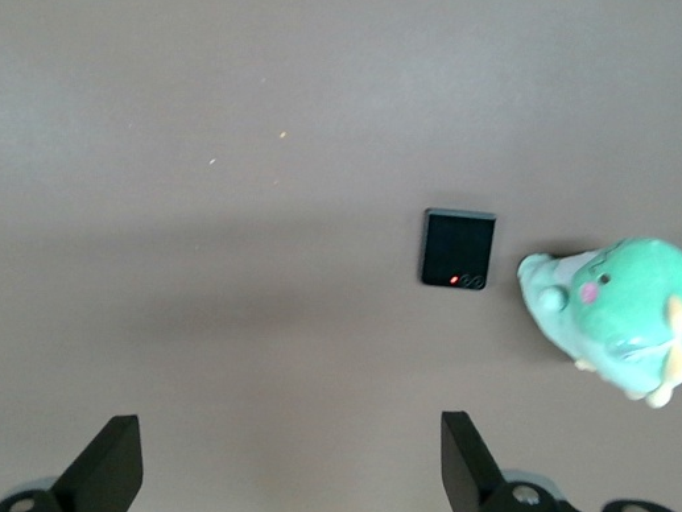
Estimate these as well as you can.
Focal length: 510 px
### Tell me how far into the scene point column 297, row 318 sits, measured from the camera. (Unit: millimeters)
Approximately 586 mm.

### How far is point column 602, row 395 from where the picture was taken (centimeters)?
Approximately 59.1 cm.

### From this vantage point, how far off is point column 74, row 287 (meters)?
Approximately 0.590 m.

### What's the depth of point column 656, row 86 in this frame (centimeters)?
Approximately 51.2 cm.

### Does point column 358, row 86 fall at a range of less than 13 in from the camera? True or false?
False.

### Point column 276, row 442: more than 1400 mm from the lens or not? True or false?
False.

